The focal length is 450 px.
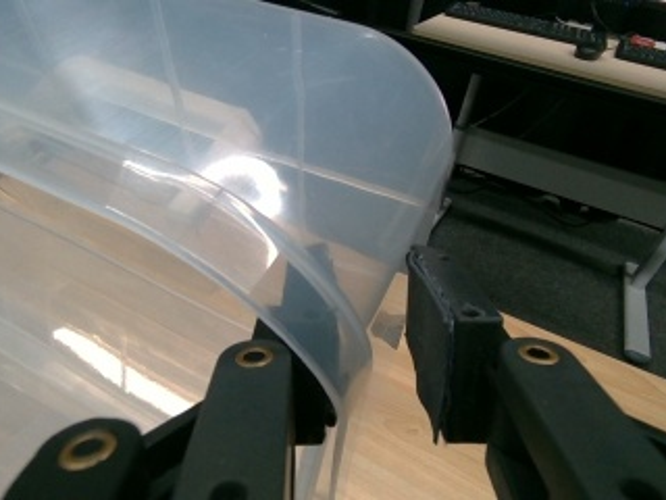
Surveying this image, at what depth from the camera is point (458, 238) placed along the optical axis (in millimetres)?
1716

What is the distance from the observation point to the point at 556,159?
152.3 cm

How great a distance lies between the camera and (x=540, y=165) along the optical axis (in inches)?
61.18

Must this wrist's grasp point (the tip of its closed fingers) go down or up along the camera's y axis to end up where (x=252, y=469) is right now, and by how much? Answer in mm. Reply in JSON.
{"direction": "down", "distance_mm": 17}

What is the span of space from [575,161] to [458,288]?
164.9 centimetres

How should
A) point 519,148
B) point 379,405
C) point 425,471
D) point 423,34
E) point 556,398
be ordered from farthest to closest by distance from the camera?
point 519,148 > point 423,34 > point 379,405 > point 425,471 > point 556,398

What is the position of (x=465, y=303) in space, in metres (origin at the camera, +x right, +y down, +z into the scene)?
(0.023, 0.009, 0.079)

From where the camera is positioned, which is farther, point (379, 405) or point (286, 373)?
point (379, 405)

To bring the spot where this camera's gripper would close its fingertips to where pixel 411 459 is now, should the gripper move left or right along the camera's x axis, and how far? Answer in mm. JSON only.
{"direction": "right", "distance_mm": 51}

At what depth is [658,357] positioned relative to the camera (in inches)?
53.55

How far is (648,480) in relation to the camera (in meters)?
0.047

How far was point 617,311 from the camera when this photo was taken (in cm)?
149.7

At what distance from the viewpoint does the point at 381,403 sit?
377mm

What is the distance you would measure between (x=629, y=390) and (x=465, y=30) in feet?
3.203

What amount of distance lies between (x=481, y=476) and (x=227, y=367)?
335 millimetres

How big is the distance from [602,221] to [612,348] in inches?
30.13

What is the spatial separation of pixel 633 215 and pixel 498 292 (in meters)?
0.520

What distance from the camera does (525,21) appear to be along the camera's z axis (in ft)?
4.038

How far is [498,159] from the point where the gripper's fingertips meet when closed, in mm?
1635

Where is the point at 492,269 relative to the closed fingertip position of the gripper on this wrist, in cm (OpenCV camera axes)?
(55.1, 6.3, 147.9)

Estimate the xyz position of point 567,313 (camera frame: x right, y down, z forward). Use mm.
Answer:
(757, 205, 1462)

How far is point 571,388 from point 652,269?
1.778m

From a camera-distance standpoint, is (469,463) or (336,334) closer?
(336,334)

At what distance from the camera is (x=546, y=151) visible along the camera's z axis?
152.6 cm

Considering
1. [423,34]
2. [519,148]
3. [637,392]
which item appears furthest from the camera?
[519,148]

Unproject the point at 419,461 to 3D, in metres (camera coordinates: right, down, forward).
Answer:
(0.065, 0.159, 0.341)
